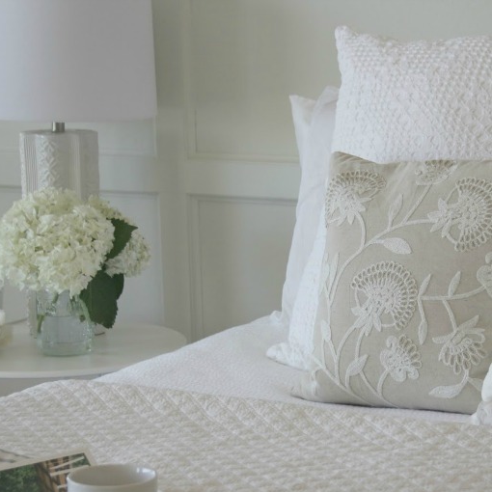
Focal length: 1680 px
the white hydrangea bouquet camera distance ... 2.6 meters
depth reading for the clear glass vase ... 2.8 meters
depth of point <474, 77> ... 2.3 meters
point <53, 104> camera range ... 2.8 meters
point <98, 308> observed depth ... 2.7 meters
